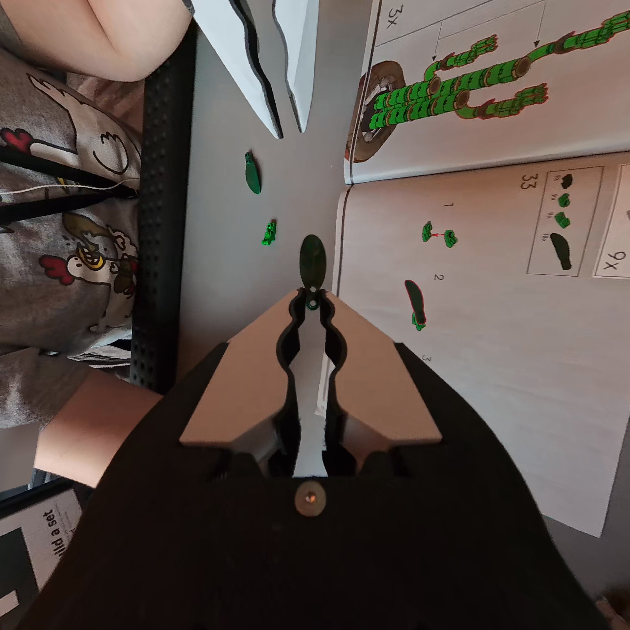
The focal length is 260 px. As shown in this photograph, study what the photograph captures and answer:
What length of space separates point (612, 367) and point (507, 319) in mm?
48

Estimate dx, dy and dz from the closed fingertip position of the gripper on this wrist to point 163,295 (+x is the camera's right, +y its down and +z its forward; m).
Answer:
(-0.195, -0.012, 0.189)

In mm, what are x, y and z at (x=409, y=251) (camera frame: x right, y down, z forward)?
(66, -44, 184)

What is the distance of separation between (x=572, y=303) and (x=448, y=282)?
61 mm

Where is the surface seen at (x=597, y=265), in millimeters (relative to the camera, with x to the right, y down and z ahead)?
(140, -25, 131)

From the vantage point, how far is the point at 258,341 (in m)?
0.097

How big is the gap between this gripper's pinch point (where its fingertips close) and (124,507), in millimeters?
119

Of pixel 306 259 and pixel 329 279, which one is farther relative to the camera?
pixel 329 279

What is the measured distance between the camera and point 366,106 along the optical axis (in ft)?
0.654

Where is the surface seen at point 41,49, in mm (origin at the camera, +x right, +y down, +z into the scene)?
(-297, -289, 287)

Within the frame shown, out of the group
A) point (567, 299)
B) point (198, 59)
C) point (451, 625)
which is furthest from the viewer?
point (198, 59)

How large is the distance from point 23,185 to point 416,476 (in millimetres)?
428

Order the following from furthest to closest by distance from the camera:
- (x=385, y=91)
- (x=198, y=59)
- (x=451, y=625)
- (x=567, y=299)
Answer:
1. (x=198, y=59)
2. (x=385, y=91)
3. (x=567, y=299)
4. (x=451, y=625)

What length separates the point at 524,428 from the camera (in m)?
0.151

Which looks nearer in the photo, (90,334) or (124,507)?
(124,507)

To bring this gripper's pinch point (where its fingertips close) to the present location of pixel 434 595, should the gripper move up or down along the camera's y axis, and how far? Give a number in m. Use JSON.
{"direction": "down", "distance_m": 0.055}

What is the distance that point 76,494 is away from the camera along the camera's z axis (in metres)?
0.450

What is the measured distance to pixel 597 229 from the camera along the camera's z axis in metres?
0.129

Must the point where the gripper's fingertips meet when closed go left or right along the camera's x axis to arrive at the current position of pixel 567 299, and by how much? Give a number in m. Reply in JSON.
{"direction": "right", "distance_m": 0.135}

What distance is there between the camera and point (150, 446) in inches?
2.49

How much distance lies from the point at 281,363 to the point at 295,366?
161 mm

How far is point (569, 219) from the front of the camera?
134 mm

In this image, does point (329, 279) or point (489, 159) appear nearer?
point (489, 159)

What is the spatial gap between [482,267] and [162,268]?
0.348 metres

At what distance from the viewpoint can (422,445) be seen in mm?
63

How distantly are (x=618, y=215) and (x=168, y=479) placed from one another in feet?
0.667

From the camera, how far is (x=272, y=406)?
0.072m
